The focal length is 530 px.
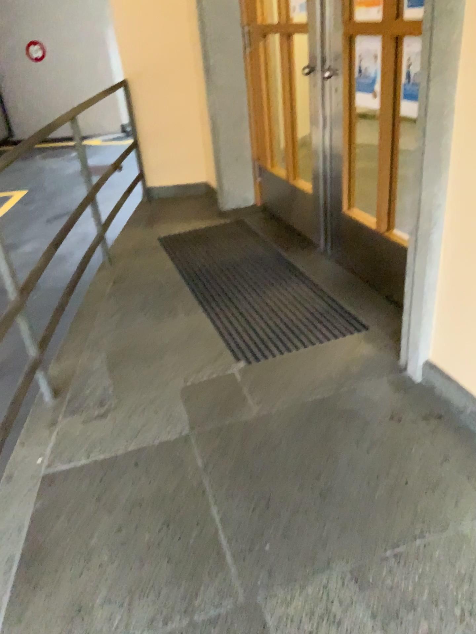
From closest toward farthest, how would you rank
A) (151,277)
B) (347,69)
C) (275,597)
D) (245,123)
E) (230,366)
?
(275,597) → (230,366) → (347,69) → (151,277) → (245,123)

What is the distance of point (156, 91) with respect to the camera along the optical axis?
4.15 meters

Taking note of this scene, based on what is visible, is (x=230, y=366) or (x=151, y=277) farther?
(x=151, y=277)

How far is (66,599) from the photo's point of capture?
1.41m

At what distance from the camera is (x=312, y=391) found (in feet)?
6.83

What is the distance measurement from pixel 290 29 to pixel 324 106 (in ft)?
2.02

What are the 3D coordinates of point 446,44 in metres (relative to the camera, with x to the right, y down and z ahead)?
(0.60, -0.76, 1.52)

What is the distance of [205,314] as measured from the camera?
8.80 feet

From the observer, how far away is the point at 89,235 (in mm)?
3012

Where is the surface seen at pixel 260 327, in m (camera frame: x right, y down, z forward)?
(0.11, 0.08, 2.53)

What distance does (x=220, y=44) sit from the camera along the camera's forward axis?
3.59 metres

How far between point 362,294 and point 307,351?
584 millimetres

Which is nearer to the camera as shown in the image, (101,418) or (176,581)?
(176,581)

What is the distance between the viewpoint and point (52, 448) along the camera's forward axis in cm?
194

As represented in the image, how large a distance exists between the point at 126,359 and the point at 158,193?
243cm

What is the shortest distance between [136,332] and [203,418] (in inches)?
30.0

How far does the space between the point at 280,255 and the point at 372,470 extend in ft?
5.88

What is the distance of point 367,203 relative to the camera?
12.6ft

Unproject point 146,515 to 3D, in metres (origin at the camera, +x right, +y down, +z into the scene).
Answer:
(-0.28, 0.64, 1.64)

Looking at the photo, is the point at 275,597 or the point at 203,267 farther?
the point at 203,267

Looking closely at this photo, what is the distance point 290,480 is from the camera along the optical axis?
5.58 ft

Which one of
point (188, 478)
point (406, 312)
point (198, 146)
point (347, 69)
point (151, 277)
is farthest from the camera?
point (198, 146)

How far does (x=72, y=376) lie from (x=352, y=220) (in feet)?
5.33
